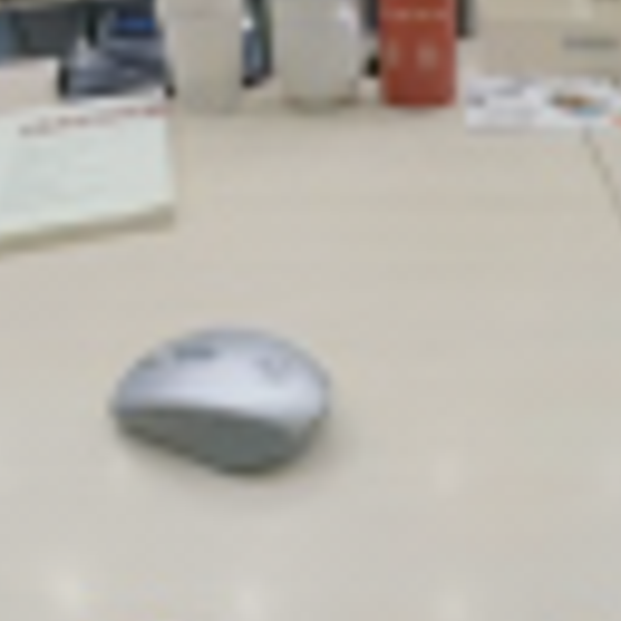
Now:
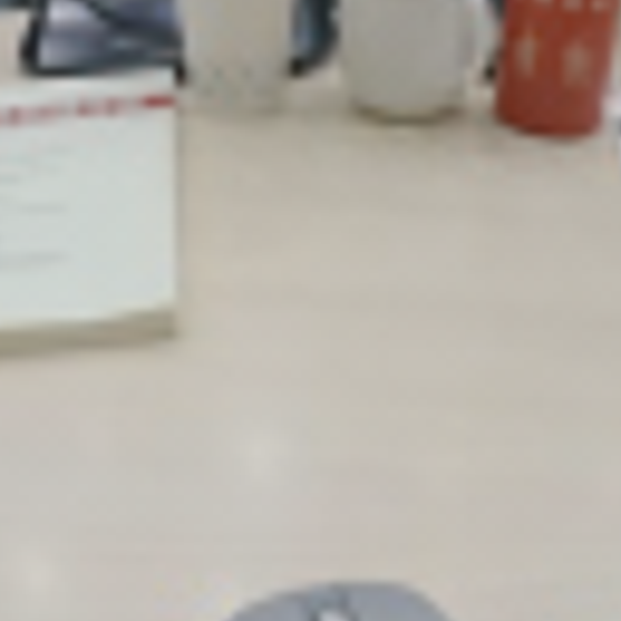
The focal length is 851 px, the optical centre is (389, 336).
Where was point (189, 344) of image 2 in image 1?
[184, 228]
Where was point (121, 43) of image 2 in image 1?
[127, 74]
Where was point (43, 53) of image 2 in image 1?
[73, 84]
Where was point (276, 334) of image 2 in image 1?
[230, 218]
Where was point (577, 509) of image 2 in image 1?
[388, 277]
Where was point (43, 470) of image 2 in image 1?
[102, 283]
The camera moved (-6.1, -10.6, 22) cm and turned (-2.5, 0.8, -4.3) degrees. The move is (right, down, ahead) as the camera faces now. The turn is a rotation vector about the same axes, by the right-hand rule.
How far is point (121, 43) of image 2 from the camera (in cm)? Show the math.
In image 1: (127, 74)
Lens distortion: too large to triangulate
Depth by eye ≈ 50.3 cm
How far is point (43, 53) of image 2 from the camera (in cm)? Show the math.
In image 1: (73, 84)
Lens distortion: too large to triangulate
Depth by eye ≈ 49.8 cm
